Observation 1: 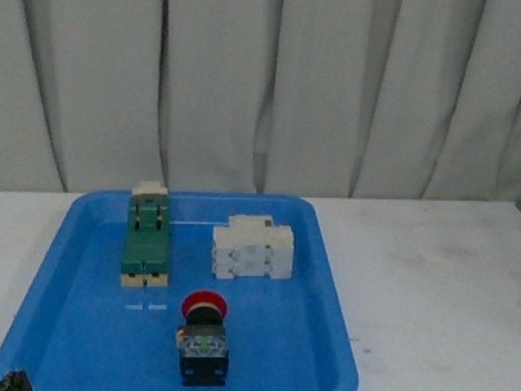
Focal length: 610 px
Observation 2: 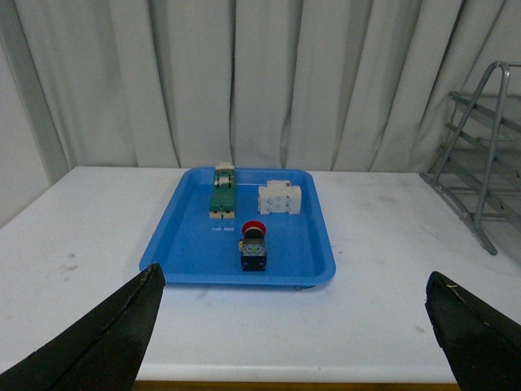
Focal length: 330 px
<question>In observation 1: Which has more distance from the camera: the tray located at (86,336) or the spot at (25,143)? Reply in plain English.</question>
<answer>Of the spot at (25,143) and the tray located at (86,336), the one with the larger depth is the spot at (25,143).</answer>
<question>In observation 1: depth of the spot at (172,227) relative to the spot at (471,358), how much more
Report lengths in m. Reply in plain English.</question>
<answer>The range offset of the spot at (172,227) beyond the spot at (471,358) is 0.168 m.</answer>
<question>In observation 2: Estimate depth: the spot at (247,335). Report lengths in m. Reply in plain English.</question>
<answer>The camera sees the spot at (247,335) at a depth of 0.377 m.</answer>
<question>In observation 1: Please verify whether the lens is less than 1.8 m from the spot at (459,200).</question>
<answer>yes</answer>
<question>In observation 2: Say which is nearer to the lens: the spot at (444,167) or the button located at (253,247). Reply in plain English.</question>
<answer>Measured from the camera, the closer of the spot at (444,167) and the button located at (253,247) is the button located at (253,247).</answer>
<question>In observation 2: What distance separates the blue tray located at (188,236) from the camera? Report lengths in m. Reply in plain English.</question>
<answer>The distance from the camera to the blue tray located at (188,236) is 0.536 m.</answer>
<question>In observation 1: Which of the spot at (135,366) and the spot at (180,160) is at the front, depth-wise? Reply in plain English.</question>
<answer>Measured from the camera, the closer of the spot at (135,366) and the spot at (180,160) is the spot at (135,366).</answer>
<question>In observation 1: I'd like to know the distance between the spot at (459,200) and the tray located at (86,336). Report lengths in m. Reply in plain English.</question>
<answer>Measured in 3D, the distance from the spot at (459,200) to the tray located at (86,336) is 0.492 m.</answer>
